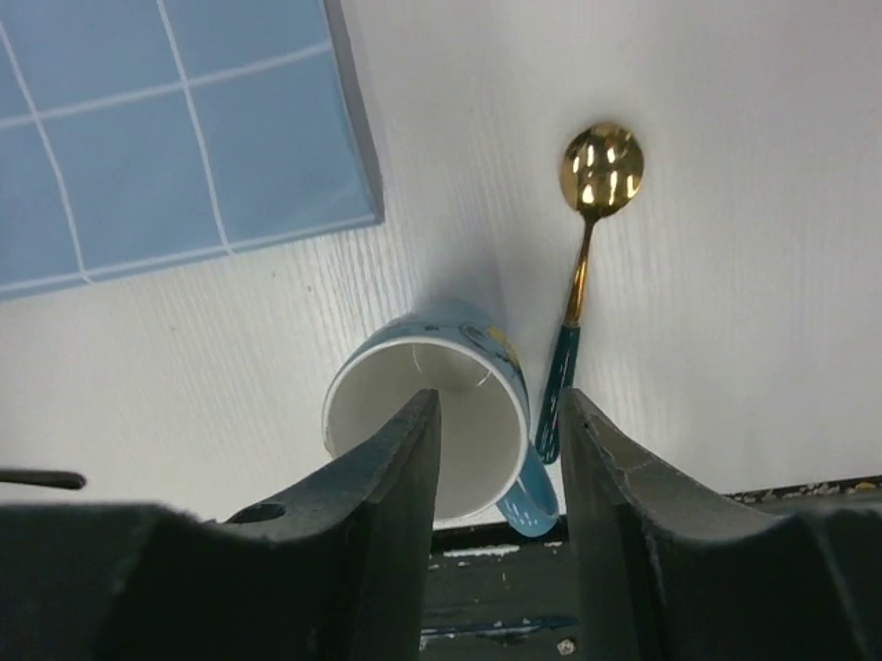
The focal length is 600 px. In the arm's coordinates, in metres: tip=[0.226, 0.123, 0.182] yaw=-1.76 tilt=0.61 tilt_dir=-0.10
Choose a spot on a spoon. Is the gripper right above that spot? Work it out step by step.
Spoon: pixel (602, 164)
Going straight down, the gripper lands at: (520, 273)
Error right in the image: about 0.039 m
Error up in the image: about 0.056 m
Image right, in the arm's axes = (cos(yaw), sin(yaw)) = (cos(-1.76), sin(-1.76)) = (-0.188, -0.982)
Image up, in the arm's axes = (-sin(yaw), cos(yaw)) = (0.982, -0.188)
Move = error right * image right + error up * image up = 0.039 * (-0.188, -0.982) + 0.056 * (0.982, -0.188) = (0.048, -0.049) m
New position = tip + move = (0.226, 0.123) + (0.048, -0.049) = (0.274, 0.074) m
Length of the move = sqrt(0.048^2 + (-0.049)^2) = 0.069 m
Lined up (within 0.02 m)? 0.069 >= 0.02, so no
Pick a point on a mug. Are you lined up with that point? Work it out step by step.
Mug: pixel (469, 351)
Going straight down, the gripper lands at: (520, 273)
Error right in the image: about -0.016 m
Error up in the image: about -0.009 m
Image right, in the arm's axes = (cos(yaw), sin(yaw)) = (cos(-1.76), sin(-1.76)) = (-0.188, -0.982)
Image up, in the arm's axes = (-sin(yaw), cos(yaw)) = (0.982, -0.188)
Move = error right * image right + error up * image up = -0.016 * (-0.188, -0.982) + (-0.009) * (0.982, -0.188) = (-0.006, 0.017) m
New position = tip + move = (0.226, 0.123) + (-0.006, 0.017) = (0.220, 0.140) m
Length of the move = sqrt((-0.006)^2 + 0.017^2) = 0.018 m
Lined up (within 0.02 m)? 0.018 < 0.02, so yes
